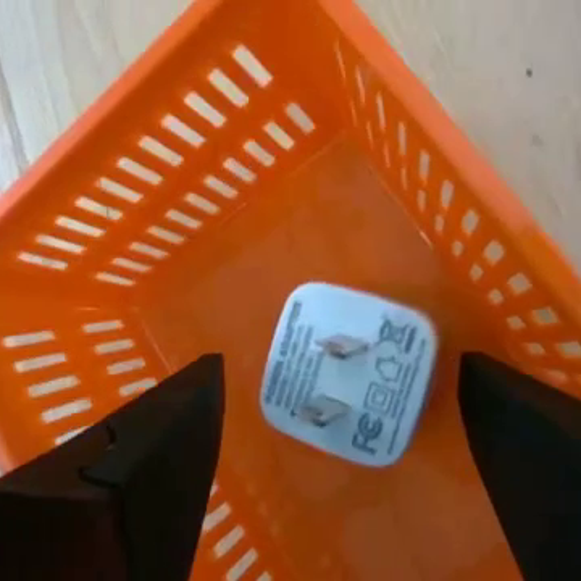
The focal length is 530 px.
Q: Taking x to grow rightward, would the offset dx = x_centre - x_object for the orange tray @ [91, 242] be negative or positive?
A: Positive
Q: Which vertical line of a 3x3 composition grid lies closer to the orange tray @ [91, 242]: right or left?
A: Left
